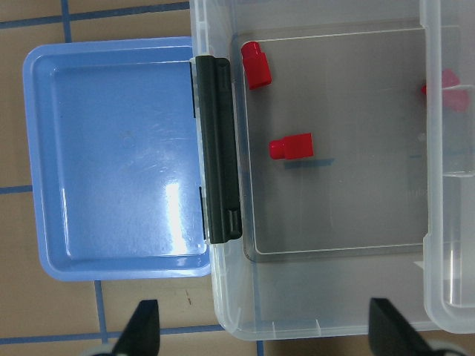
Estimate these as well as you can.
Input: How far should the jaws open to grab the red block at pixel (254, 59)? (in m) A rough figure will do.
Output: 0.03 m
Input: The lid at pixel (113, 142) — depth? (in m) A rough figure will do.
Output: 0.51 m
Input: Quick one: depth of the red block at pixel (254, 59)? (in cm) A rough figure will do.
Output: 46 cm
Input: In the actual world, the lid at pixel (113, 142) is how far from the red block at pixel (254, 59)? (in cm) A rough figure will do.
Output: 24 cm
